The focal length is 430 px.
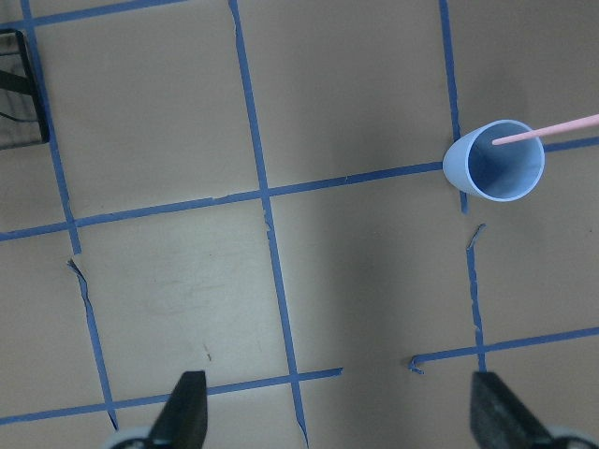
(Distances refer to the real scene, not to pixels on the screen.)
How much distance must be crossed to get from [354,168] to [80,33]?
358 millimetres

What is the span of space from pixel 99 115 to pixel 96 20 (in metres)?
0.11

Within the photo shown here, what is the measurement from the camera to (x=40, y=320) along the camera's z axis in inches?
21.40

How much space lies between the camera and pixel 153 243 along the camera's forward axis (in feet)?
1.75

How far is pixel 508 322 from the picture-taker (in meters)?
0.55

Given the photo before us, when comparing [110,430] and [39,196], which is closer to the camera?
[39,196]

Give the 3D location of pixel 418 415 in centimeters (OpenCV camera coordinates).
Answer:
(15.1, 24.6, 56.2)

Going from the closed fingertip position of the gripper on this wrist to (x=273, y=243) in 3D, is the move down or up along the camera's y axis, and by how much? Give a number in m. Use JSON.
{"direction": "up", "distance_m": 0.036}

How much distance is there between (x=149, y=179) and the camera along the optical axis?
525 millimetres

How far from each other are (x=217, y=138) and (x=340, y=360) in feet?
1.04

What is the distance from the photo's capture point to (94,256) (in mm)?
535

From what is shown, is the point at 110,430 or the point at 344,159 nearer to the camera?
the point at 344,159

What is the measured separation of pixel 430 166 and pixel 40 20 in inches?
19.26

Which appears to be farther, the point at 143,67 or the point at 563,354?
the point at 563,354

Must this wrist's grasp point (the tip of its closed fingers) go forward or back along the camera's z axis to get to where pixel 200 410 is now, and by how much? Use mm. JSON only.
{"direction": "back", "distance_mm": 22}

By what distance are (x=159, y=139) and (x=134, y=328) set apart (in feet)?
0.78

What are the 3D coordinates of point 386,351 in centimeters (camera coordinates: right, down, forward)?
(10.7, 15.9, 55.2)

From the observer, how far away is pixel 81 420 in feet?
1.83

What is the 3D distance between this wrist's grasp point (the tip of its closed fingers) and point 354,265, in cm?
38.2

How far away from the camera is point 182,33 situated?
505 millimetres

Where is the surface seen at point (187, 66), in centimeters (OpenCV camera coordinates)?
(-13.4, -18.7, 51.0)

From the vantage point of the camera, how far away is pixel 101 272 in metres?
0.54

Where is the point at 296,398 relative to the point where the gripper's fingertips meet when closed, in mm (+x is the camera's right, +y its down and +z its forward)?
(-20, 165, 398)

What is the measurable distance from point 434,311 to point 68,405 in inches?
19.02

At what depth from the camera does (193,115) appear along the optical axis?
20.33 inches
